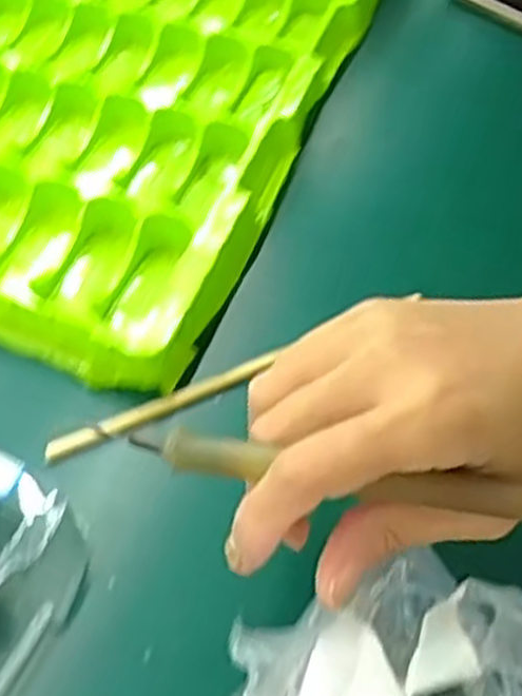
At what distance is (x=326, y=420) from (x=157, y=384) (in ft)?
0.412

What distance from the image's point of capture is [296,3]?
0.534 m

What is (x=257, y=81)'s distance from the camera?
0.483 meters

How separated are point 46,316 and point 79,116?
161 mm

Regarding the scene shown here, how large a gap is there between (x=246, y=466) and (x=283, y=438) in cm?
1.5

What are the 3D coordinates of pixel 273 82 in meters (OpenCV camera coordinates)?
(0.008, -0.157, 0.474)

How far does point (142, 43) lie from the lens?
49.9cm

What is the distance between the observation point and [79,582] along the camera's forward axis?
33.7 centimetres

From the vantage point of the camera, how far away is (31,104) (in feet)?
1.565

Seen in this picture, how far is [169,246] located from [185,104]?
0.089m

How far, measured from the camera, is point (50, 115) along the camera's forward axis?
465 millimetres

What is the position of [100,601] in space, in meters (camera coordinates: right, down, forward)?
(-0.061, 0.093, 0.333)

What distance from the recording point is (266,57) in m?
0.475

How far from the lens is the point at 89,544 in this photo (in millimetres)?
341

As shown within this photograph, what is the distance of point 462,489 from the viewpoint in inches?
10.50

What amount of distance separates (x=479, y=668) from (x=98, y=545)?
0.143 metres

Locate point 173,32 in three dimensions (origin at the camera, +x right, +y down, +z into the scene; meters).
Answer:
(-0.055, -0.198, 0.495)
